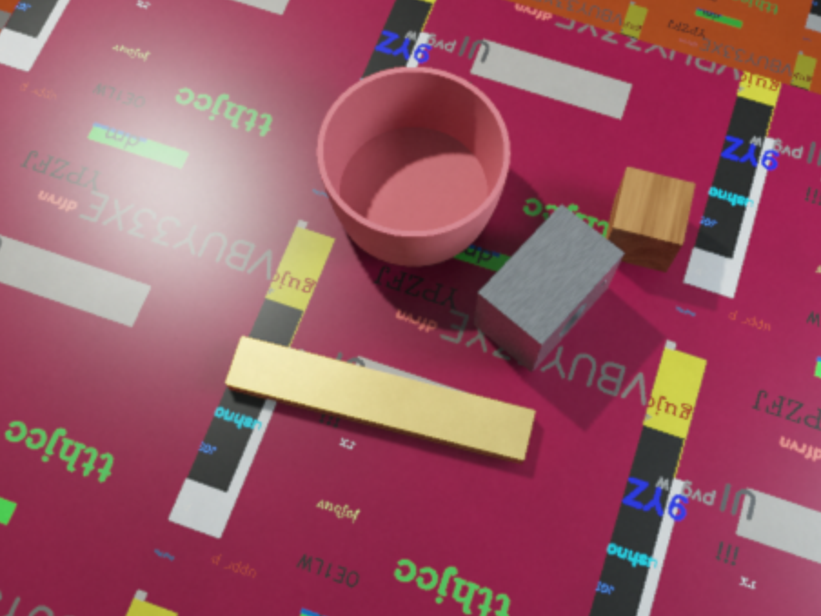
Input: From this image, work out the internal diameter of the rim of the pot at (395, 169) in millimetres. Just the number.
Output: 113
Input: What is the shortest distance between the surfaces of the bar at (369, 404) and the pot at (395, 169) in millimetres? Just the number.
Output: 74
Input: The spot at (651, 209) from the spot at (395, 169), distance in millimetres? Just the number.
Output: 174
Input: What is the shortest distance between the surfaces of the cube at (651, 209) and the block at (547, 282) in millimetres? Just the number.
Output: 14
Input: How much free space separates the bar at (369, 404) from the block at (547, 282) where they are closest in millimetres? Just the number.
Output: 28
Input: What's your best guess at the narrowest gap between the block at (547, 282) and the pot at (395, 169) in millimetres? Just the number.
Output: 31
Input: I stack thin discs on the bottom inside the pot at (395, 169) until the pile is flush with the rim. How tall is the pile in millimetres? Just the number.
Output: 57
